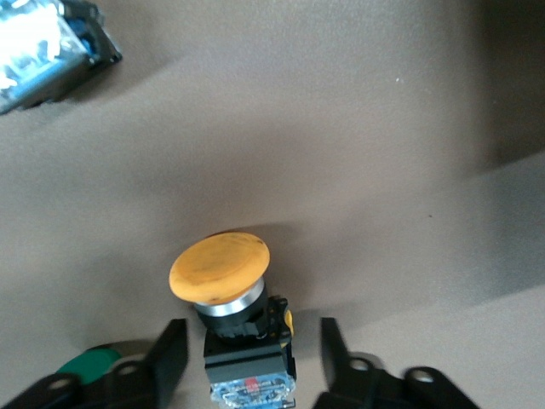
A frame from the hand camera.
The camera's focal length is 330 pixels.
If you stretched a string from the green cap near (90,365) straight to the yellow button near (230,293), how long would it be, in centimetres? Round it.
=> 9
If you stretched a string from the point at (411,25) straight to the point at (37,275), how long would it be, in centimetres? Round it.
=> 18
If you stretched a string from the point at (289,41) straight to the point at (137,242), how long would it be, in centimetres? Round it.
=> 10
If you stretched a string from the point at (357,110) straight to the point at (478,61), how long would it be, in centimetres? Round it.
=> 5
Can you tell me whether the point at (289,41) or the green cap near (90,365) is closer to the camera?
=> point at (289,41)
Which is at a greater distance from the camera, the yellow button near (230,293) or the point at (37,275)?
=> point at (37,275)
